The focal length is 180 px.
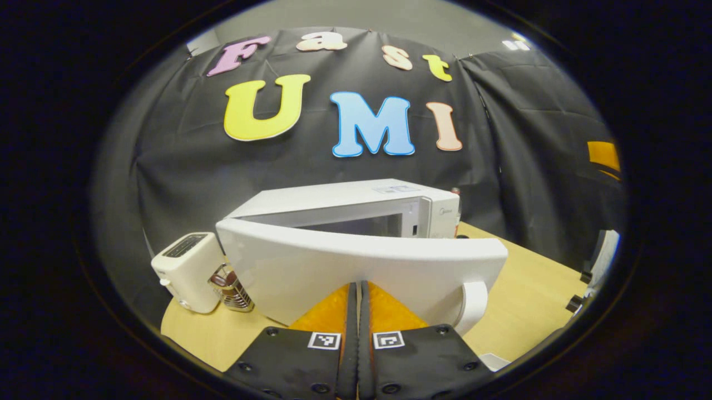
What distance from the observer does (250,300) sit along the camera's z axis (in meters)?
0.319

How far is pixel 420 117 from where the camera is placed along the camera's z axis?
28.44 inches

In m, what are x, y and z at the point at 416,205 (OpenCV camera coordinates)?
(0.116, 0.004, 0.325)

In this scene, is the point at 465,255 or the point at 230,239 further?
the point at 230,239

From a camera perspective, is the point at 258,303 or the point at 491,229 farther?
the point at 491,229

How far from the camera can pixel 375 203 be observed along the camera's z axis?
29.6 centimetres

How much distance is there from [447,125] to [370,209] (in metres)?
0.823

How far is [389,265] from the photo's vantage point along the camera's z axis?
0.135 meters

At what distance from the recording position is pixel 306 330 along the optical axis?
73 mm

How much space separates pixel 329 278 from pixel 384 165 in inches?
24.44

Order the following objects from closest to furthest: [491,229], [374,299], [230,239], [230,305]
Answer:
1. [374,299]
2. [230,239]
3. [230,305]
4. [491,229]

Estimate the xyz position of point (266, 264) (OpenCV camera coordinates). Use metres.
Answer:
(-0.105, 0.081, 0.177)

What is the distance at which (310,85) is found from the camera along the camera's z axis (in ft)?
1.807

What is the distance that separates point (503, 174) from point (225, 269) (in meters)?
1.434

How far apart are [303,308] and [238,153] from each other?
0.587 m

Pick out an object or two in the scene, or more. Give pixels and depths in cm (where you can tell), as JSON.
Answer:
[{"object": "white microwave oven", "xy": [356, 208], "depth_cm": 28.7}, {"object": "curved white handle", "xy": [473, 305], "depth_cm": 9.8}, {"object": "cream toaster", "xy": [186, 269]}, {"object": "small wire holder", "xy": [231, 289]}]

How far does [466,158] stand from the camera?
816 millimetres

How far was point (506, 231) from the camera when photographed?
2.882ft
